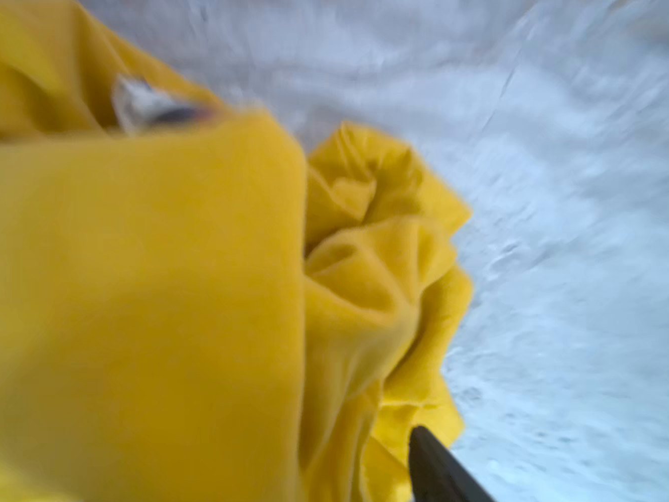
Q: Which has more distance from the camera: pixel <48, 37> or pixel <572, 351>?
A: Pixel <572, 351>
Q: What is the Euclidean distance between pixel <540, 175> and pixel <351, 32>, in millimeters?
A: 104 mm
Q: distance from camera to pixel <540, 175>, in millimeters?
A: 156 mm
Q: Tell me the distance between pixel <640, 172> and pixel <572, 351>. I need it in millimeters.
A: 72 mm
Q: How far from the camera would you say pixel <640, 172> is, in millimeters?
A: 153 mm
Q: please estimate depth for pixel <603, 41>
I need it in millimeters.
A: 158 mm
